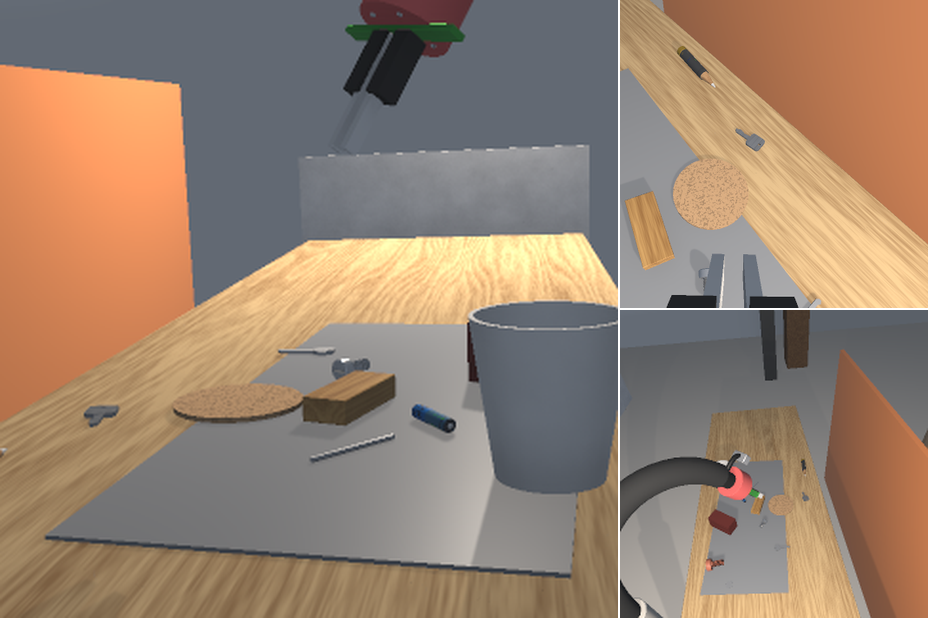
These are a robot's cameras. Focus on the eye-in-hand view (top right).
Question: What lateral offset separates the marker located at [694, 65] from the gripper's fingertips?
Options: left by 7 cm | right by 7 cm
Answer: left by 7 cm

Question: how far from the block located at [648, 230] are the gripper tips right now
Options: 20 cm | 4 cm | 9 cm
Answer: 20 cm

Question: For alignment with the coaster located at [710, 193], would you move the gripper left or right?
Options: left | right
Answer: left

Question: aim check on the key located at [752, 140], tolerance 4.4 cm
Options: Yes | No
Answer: No

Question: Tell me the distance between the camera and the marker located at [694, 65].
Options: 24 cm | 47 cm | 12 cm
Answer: 47 cm

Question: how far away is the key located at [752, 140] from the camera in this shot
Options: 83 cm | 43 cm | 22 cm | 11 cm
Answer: 43 cm

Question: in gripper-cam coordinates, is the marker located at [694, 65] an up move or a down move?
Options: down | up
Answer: up

